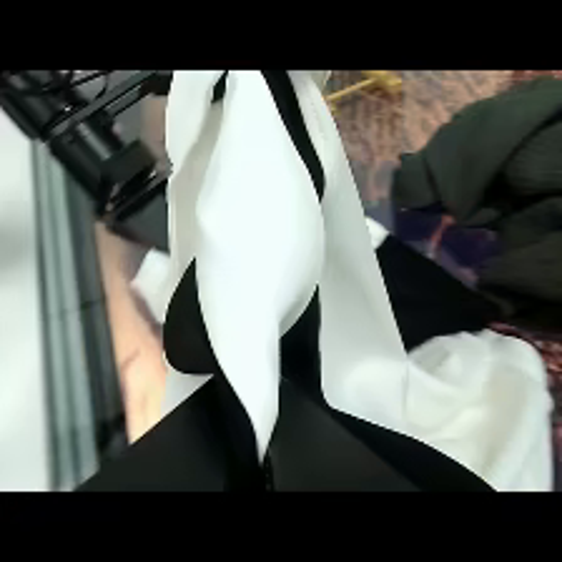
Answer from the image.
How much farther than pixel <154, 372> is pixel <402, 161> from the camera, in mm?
About 114 millimetres
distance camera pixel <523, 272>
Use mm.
About 518 millimetres
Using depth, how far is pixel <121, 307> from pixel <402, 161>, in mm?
About 372 millimetres
